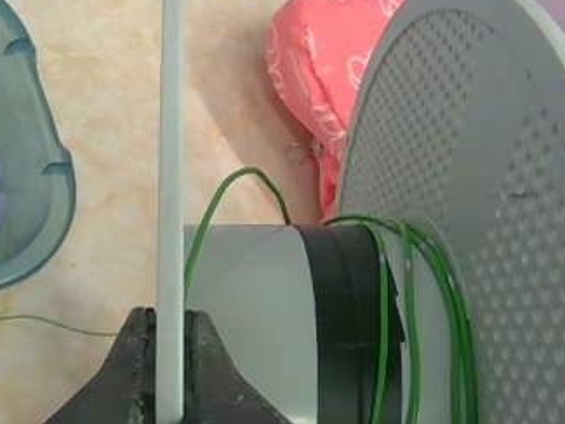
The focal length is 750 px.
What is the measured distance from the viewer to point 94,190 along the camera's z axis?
574 millimetres

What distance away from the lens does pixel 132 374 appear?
0.345 ft

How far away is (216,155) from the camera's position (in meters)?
0.65

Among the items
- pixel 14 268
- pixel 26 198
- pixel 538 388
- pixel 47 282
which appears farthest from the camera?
pixel 47 282

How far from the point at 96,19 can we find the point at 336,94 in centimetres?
22.7

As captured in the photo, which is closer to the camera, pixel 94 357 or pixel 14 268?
pixel 14 268

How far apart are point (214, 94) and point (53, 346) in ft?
0.96

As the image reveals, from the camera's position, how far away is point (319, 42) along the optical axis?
61.3 centimetres

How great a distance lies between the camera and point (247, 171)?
0.61 m

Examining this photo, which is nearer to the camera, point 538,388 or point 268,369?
point 538,388

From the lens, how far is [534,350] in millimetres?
131

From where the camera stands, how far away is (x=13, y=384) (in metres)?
0.47

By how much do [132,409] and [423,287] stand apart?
85mm

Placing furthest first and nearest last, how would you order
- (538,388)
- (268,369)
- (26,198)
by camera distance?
1. (26,198)
2. (268,369)
3. (538,388)

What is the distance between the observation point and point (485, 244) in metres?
0.15

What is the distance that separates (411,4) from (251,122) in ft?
1.68

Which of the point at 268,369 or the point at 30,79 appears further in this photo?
the point at 30,79

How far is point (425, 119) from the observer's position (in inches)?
7.03

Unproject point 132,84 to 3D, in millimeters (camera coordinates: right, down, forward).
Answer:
(-131, -111, 645)

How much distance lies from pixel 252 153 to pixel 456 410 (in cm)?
53.8

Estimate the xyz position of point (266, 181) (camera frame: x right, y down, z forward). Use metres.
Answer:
(-0.016, -0.026, 0.648)

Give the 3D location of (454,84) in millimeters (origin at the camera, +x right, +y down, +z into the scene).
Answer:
(35, -27, 164)

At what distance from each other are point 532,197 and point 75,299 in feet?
1.44
